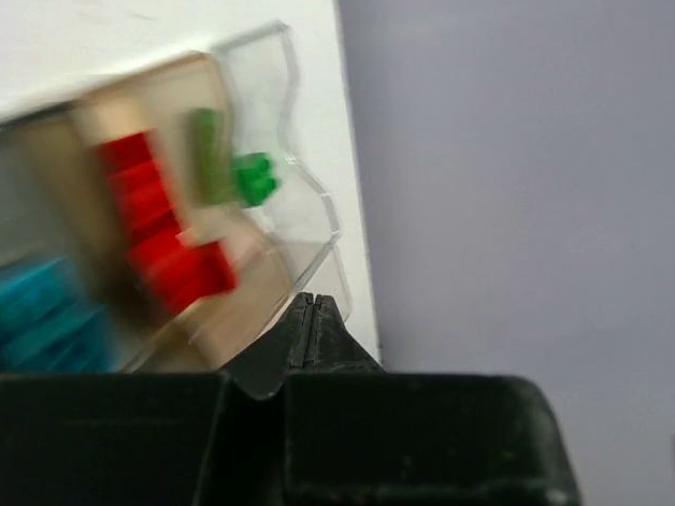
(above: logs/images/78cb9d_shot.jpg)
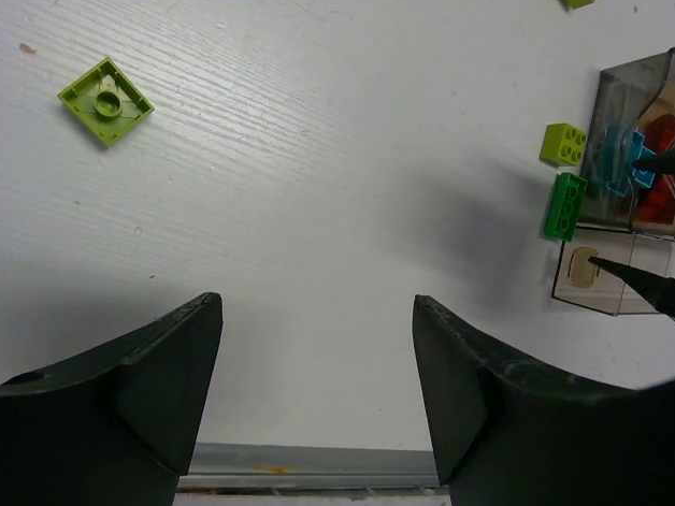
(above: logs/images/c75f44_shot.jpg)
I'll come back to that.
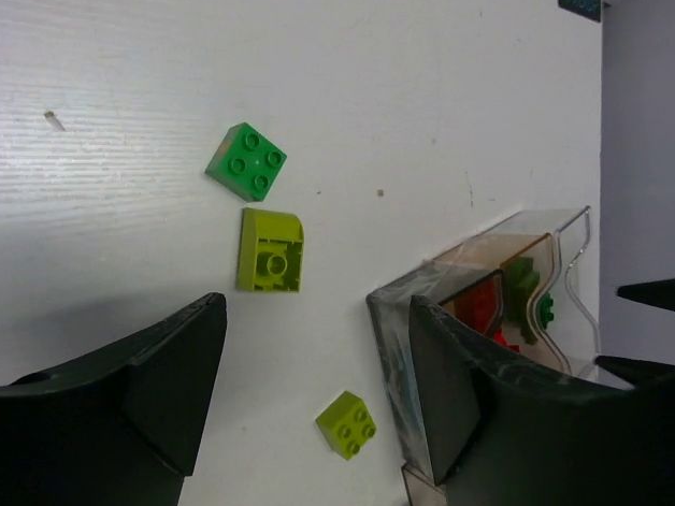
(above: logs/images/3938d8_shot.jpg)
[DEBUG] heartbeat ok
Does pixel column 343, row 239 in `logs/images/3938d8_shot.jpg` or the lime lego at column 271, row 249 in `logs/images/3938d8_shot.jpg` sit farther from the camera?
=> pixel column 343, row 239 in `logs/images/3938d8_shot.jpg`
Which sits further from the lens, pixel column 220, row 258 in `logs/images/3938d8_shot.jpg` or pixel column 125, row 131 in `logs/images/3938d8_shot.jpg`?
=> pixel column 220, row 258 in `logs/images/3938d8_shot.jpg`
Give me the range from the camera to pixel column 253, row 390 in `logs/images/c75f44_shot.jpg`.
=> 0.300 m
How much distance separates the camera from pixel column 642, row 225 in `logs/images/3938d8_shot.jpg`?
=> 0.567 m
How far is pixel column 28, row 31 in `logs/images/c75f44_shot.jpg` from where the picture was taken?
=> 0.209 m
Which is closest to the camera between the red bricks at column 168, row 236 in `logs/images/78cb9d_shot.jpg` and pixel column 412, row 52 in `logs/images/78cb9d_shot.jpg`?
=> the red bricks at column 168, row 236 in `logs/images/78cb9d_shot.jpg`
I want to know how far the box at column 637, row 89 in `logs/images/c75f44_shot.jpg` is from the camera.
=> 0.386 m
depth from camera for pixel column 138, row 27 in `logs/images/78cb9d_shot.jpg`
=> 0.244 m
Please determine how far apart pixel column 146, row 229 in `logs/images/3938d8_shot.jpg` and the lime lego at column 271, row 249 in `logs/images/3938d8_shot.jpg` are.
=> 0.067 m
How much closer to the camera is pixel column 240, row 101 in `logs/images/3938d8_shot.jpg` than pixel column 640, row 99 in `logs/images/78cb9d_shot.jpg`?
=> 0.150 m
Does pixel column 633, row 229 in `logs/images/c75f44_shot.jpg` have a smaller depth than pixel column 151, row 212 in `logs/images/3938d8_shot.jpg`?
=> no
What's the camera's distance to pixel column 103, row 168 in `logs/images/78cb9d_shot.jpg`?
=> 0.231 m
